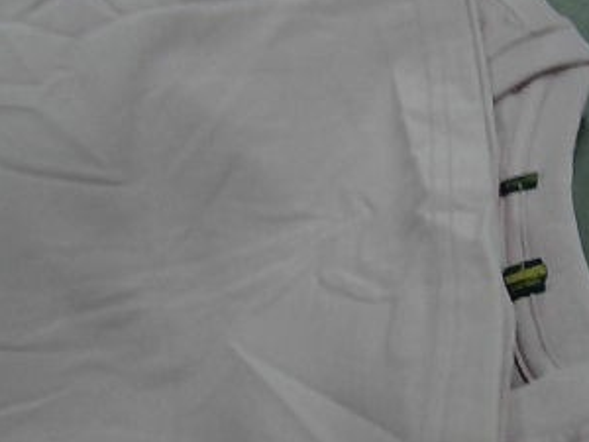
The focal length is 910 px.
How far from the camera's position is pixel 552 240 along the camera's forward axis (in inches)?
12.33

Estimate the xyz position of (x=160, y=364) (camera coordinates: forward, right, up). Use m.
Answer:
(0.331, -0.049, -0.052)

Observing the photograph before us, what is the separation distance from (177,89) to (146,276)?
2.94 inches

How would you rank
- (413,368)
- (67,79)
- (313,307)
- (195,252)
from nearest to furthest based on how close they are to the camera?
(413,368), (313,307), (195,252), (67,79)

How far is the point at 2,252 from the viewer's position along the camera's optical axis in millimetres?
354

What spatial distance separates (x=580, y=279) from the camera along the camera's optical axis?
0.30m

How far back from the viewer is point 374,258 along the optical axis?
322 millimetres

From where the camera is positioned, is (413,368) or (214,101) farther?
(214,101)

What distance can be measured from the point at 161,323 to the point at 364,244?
8.0 centimetres

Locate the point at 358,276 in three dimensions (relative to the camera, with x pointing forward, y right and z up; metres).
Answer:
(0.320, 0.023, -0.019)

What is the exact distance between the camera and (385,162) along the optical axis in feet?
1.11

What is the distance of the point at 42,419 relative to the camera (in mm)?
331

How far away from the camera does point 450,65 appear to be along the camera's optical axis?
13.60 inches

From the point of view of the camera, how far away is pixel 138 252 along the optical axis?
34.8 centimetres

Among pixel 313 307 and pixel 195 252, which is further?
pixel 195 252

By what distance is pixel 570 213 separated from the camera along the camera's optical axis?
31.6 cm

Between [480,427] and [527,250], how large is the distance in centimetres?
6.9

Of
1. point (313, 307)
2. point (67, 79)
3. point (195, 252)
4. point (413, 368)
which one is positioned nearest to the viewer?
point (413, 368)

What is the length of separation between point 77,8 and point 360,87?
12.2cm

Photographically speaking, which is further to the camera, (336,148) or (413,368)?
(336,148)

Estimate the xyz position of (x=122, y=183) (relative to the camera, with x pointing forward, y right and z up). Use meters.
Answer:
(0.356, -0.066, 0.014)

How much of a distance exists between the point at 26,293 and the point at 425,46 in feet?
0.58

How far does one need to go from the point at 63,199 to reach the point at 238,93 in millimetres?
78
